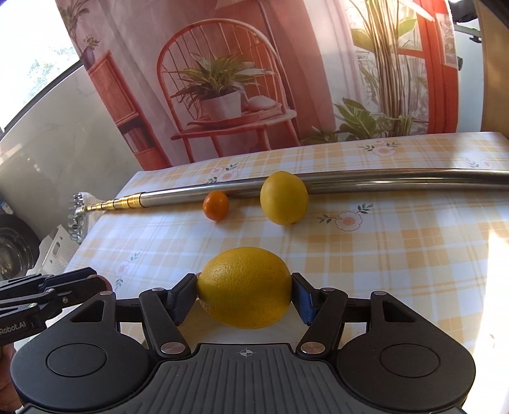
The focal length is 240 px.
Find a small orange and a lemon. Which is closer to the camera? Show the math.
Small orange: pixel (216, 205), depth ≈ 31.1 cm
Lemon: pixel (243, 287), depth ≈ 11.3 cm
Comparison: 11.3 < 31.1
Closer to the camera: lemon
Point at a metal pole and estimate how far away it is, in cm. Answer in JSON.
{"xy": [397, 182], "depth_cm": 23.8}
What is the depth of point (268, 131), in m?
0.70
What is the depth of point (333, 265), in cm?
22.0
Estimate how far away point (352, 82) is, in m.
0.50
